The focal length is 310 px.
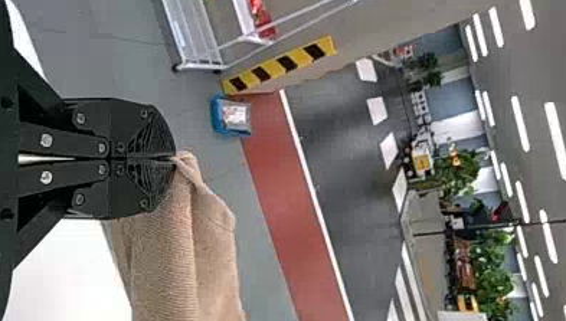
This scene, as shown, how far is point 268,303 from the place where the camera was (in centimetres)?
202.5

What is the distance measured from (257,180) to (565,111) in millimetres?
4726

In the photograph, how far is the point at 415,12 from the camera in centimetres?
157.7

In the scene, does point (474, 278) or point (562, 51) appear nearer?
point (562, 51)

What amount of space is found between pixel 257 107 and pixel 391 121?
631.8cm

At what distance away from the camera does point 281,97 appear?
2910mm

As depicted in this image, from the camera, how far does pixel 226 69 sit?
207.5cm

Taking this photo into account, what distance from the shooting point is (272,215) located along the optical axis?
7.618 ft

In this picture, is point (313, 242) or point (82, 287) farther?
point (313, 242)

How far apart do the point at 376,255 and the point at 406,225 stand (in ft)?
8.129

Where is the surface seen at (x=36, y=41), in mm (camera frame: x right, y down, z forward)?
(-948, -461, 1175)

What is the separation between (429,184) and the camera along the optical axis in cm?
793.8

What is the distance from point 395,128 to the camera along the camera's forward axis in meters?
8.388

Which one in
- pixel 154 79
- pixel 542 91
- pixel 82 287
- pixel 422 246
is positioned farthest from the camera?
pixel 422 246

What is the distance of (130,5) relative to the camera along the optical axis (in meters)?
1.606

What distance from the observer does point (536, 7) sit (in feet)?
14.411

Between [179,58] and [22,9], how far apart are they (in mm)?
745

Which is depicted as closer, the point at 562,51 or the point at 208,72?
the point at 208,72

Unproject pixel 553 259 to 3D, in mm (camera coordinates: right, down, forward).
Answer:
(5853, 2151, 6760)

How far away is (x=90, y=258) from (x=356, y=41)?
68.10 inches

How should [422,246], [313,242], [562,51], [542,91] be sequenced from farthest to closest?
[422,246] → [542,91] → [562,51] → [313,242]

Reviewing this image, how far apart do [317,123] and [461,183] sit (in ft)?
19.664

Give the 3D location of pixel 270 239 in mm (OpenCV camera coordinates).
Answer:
(-92, 560, 2209)
